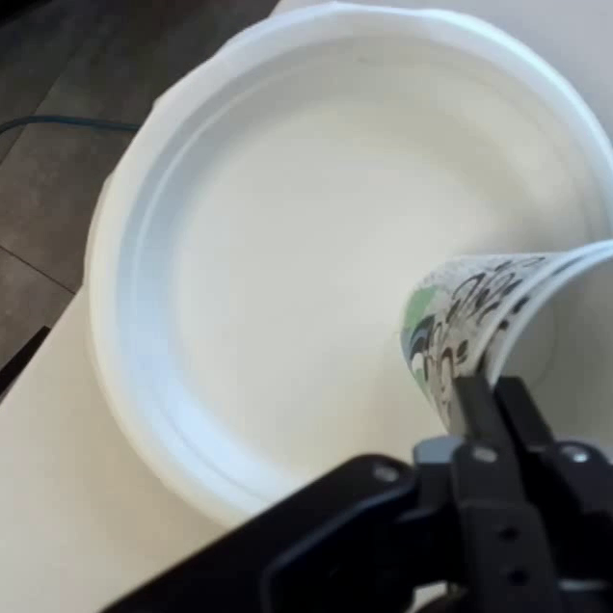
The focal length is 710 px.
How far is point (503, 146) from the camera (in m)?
0.287
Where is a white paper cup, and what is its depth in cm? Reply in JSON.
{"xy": [495, 319], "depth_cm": 18.0}
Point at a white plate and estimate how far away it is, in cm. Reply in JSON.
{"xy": [376, 146], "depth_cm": 28.2}
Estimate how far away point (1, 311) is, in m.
1.101
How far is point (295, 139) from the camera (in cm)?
27.4
